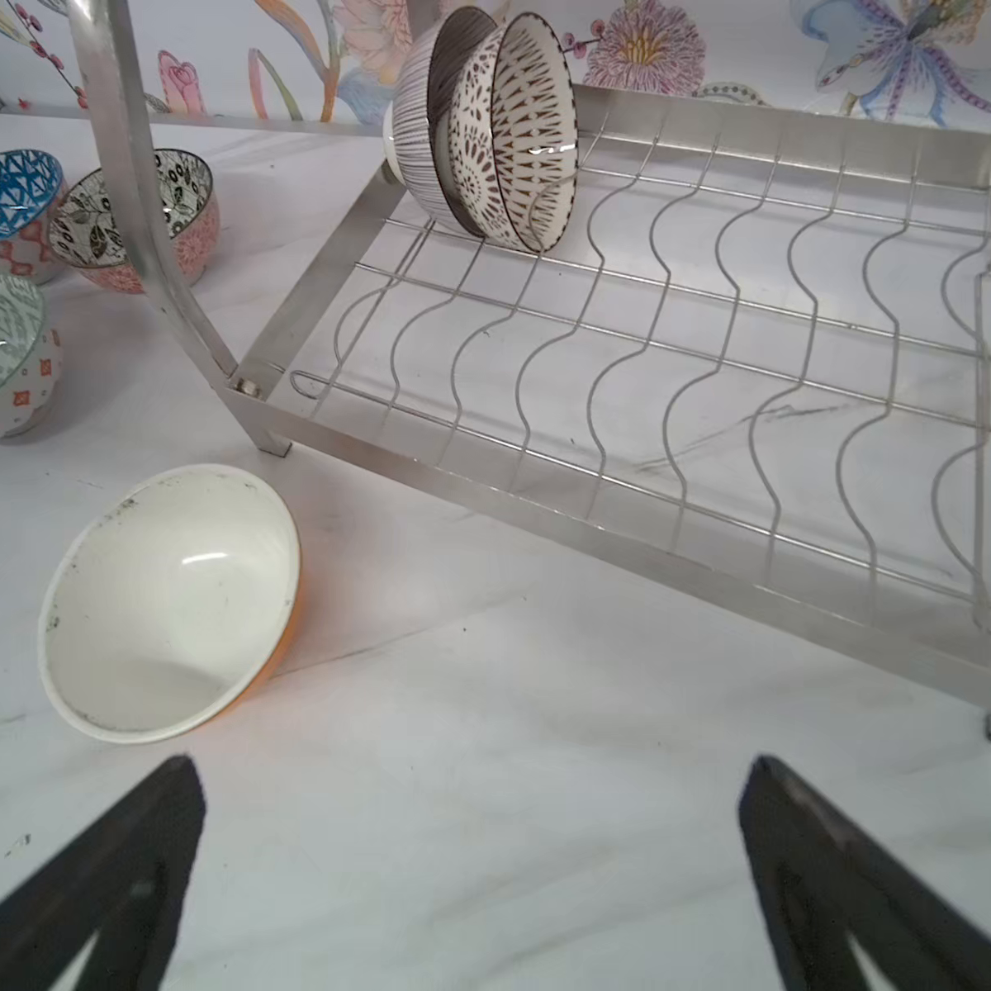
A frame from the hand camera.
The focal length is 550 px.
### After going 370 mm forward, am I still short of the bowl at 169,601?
no

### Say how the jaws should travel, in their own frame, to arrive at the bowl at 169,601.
left: 159 mm, down: 110 mm and forward: 180 mm

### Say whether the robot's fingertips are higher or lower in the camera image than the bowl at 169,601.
lower

